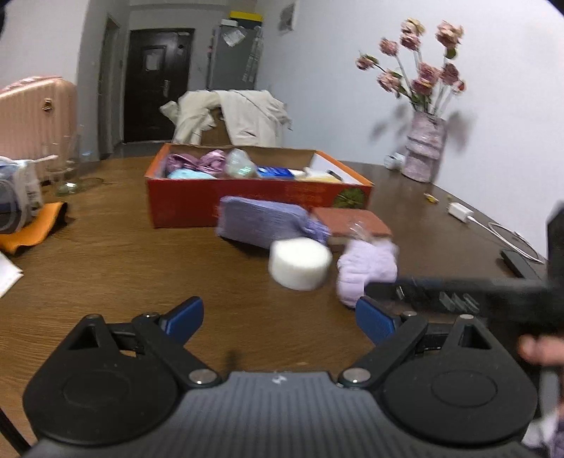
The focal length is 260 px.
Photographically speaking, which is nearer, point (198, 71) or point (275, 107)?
point (275, 107)

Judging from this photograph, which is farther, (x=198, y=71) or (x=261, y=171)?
(x=198, y=71)

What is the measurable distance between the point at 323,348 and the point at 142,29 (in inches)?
200.42

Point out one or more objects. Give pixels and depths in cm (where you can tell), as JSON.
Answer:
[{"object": "brick-red block", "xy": [353, 222]}, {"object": "orange cloth", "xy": [38, 225]}, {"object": "lilac cloth", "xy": [366, 271], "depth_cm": 22.6}, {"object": "red box", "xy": [258, 188], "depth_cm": 33.5}, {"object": "glass vessel", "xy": [66, 169]}, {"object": "white round sponge", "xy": [300, 262], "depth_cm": 25.3}]

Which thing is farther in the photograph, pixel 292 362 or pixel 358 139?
pixel 358 139

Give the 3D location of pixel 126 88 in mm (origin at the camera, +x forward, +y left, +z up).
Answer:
(3433, 2650, 2518)

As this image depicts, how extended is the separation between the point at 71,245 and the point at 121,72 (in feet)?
15.37

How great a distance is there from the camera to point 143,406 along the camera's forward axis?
0.141 feet

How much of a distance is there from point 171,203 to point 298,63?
193.6cm

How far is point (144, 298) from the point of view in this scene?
0.713ft

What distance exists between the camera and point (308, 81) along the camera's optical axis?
1.62 meters

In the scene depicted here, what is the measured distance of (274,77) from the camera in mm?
2213

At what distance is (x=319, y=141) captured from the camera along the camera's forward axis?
5.230 ft

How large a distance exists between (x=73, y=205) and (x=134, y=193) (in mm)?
120

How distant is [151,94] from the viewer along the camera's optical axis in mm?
3674

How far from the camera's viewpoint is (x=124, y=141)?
12.743ft

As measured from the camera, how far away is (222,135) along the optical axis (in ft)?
3.76

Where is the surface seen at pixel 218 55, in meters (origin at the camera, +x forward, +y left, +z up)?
(2.413, 0.705, 2.036)
